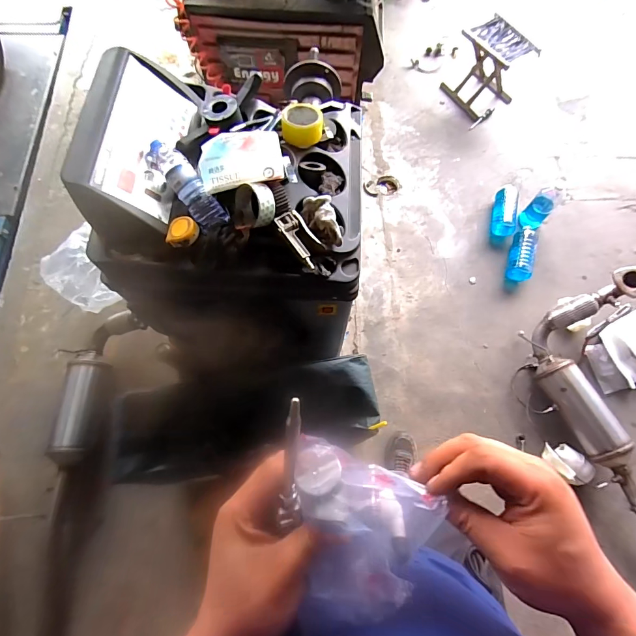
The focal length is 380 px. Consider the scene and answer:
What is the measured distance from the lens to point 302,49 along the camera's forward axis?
1631 mm

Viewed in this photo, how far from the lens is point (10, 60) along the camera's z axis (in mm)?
2052

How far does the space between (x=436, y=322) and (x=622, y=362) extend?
2.227ft

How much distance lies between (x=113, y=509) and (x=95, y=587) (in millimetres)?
238

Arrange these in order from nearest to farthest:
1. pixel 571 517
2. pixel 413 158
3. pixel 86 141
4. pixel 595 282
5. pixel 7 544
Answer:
pixel 571 517
pixel 86 141
pixel 7 544
pixel 595 282
pixel 413 158

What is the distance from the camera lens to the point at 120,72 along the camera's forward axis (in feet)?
2.449

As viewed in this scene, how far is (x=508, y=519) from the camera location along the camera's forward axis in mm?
281

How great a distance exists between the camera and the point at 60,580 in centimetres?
118.9

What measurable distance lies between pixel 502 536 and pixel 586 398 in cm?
123.4

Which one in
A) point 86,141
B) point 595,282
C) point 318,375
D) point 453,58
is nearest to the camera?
point 86,141

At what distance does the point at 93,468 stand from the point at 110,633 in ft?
1.750

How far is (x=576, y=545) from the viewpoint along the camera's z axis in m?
0.250

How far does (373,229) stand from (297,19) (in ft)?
3.007

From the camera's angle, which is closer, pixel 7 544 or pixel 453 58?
pixel 7 544

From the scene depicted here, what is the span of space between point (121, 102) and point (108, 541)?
52.92 inches

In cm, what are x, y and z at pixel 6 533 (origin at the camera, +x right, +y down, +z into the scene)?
(-89.6, 61.9, 108.7)

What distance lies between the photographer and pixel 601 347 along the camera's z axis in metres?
1.419

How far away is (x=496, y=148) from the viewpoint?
6.224 ft

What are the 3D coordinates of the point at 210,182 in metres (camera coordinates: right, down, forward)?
(-0.207, -0.262, 0.729)

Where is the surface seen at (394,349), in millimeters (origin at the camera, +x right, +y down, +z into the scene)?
(295, 122, 1457)

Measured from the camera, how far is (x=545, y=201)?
1.576 metres

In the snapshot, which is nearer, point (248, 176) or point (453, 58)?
point (248, 176)

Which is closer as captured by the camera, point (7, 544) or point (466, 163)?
point (7, 544)
